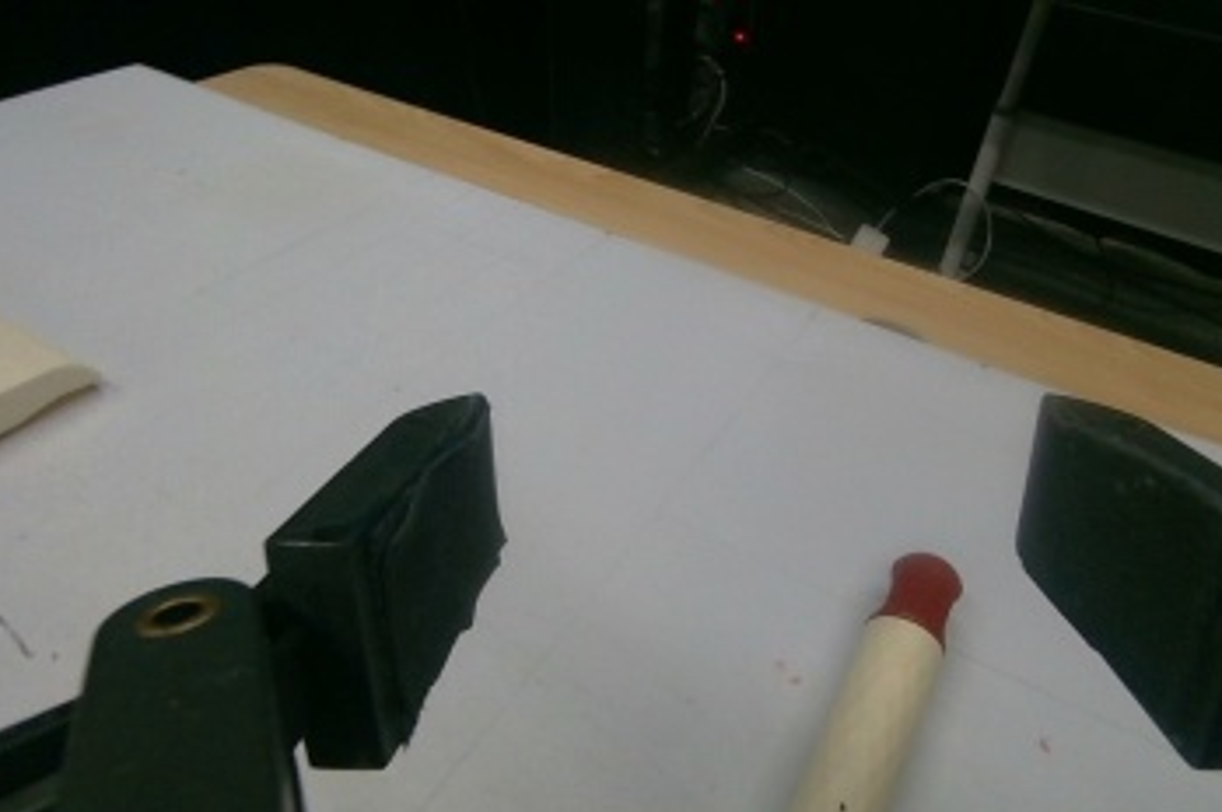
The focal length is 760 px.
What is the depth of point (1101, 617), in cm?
8.3
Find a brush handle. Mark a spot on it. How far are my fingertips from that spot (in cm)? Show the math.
Where the fingertips would meet: at (759, 463), depth ≈ 11.2 cm
Brush handle: at (842, 799), depth ≈ 17.4 cm
Ahead = object depth - fingertip depth = 17.4 - 11.2 = 6.2 cm
Right of the fingertips ≈ 2.4 cm
Down from the fingertips ≈ 8.1 cm
Total distance = √(ahead² + right² + down²) = √(6.2² + 2.4² + 8.1²) = 10.5 cm
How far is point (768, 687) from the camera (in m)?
0.218
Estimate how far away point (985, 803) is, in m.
0.198
